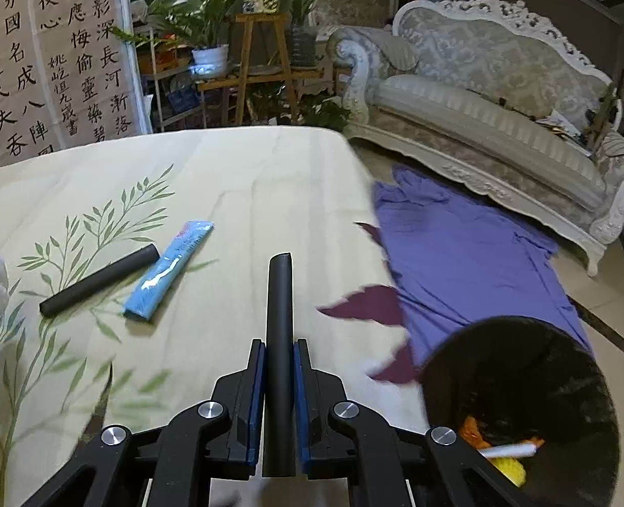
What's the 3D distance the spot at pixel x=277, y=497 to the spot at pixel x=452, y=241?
about 124 cm
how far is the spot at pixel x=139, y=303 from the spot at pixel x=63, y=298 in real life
about 6 cm
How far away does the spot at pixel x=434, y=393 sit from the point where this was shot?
about 25 cm
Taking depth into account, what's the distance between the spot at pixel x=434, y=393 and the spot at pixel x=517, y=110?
about 192 cm
